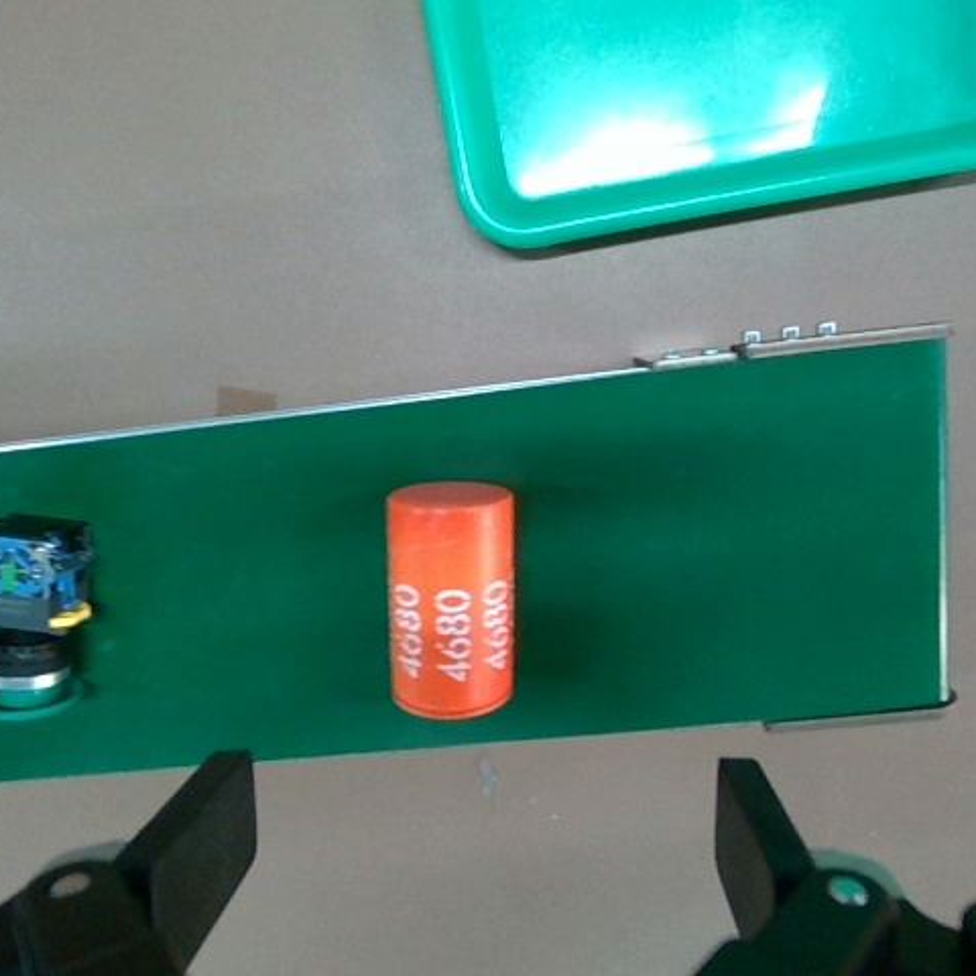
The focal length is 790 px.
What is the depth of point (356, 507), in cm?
31.7
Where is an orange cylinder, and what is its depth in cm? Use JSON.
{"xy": [450, 529], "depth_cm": 25.2}
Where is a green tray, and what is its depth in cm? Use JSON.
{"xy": [604, 116], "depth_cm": 34.4}
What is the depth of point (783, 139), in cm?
34.2
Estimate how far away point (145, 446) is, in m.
0.317
